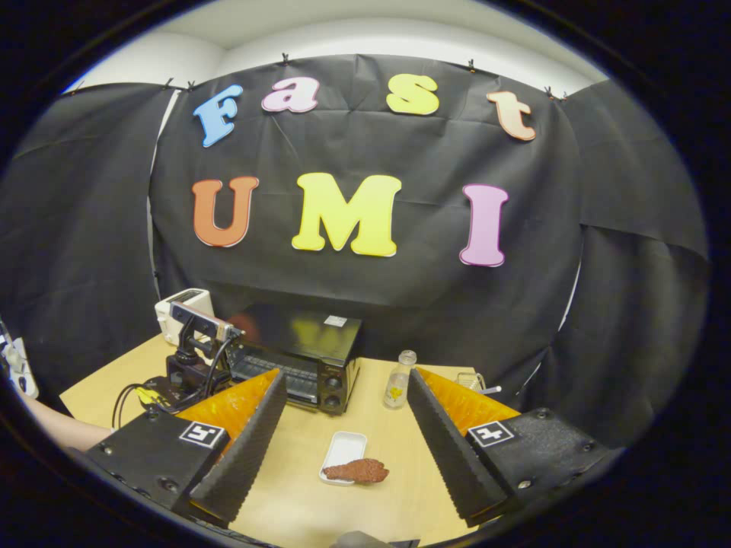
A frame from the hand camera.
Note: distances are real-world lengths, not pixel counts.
straight-line distance the spot at (435, 238) to the spot at (407, 410):
59.3 cm
range to the spot at (483, 340):
81.7 cm
camera range to the spot at (503, 192):
69.8 cm
measured depth of the spot at (465, 155):
70.6 cm
